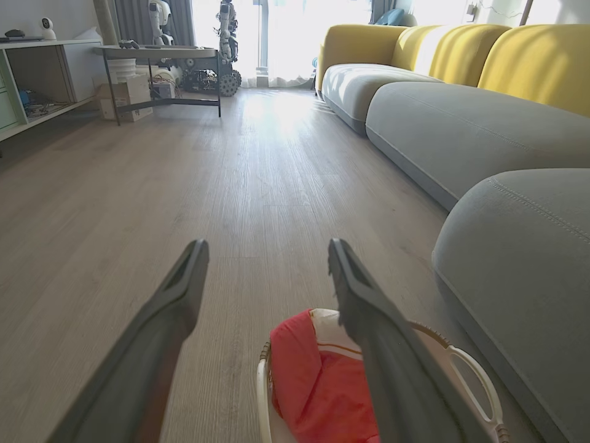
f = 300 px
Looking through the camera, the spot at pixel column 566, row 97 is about 121 cm away.
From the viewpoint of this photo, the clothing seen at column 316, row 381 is 46 cm away.
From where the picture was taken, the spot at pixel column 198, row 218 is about 103 cm away.
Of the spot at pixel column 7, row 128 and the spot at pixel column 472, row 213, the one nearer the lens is the spot at pixel column 472, row 213.
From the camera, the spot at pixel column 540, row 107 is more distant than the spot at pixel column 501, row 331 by 59 cm.
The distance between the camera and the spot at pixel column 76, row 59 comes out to 169 cm.
